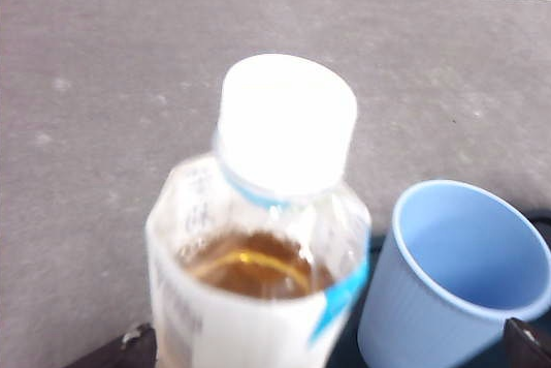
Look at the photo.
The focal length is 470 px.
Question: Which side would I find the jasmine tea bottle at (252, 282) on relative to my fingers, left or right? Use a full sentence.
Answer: To center on the jasmine tea bottle at (252, 282), the arm must translate left.

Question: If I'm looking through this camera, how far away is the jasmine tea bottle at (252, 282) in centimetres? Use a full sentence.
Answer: The distance between the lens and the jasmine tea bottle at (252, 282) is 12.3 cm.

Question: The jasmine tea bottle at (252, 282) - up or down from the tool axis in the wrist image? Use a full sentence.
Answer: In the camera picture, the jaws need to travel toward the jasmine tea bottle at (252, 282) by going up.

